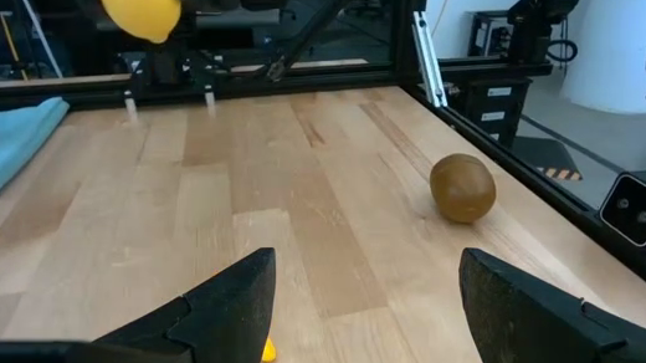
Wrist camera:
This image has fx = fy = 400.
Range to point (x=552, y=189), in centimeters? Around 37.9 cm.
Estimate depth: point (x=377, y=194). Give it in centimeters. Around 37.5 cm.
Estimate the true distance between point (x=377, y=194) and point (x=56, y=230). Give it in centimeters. Around 27.3 cm.
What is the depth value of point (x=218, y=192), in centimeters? Around 38.1 cm.
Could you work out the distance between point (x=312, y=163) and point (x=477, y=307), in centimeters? Around 34.6 cm.
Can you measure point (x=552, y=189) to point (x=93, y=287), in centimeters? Around 39.6 cm.
